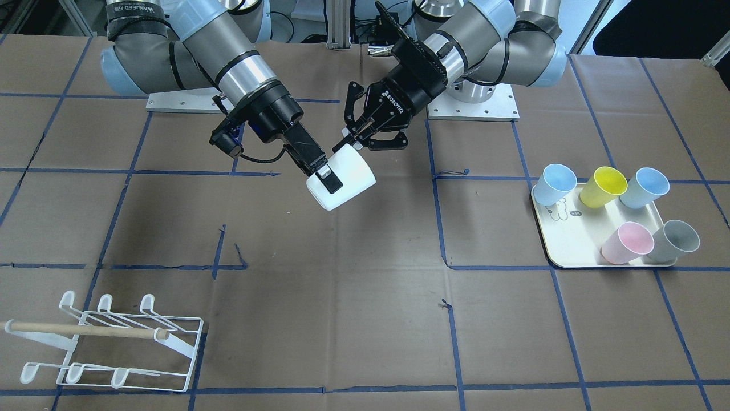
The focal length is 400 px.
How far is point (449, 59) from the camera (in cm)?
57.2
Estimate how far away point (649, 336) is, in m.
0.816
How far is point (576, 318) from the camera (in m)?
0.826
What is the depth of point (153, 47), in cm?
61.1
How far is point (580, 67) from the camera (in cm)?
121.4
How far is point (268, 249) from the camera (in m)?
0.865
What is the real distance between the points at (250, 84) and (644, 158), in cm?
102.1
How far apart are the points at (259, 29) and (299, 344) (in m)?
0.724
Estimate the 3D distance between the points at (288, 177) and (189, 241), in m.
0.263
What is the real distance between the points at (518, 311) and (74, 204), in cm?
100.6
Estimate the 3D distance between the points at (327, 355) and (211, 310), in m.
0.251
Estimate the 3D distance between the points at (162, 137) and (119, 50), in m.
0.429
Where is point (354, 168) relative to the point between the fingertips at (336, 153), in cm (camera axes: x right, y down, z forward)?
2.9, 2.7, -3.4
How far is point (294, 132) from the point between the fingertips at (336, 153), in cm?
9.9
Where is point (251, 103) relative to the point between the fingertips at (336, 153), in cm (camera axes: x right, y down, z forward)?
-11.1, -5.9, -6.1
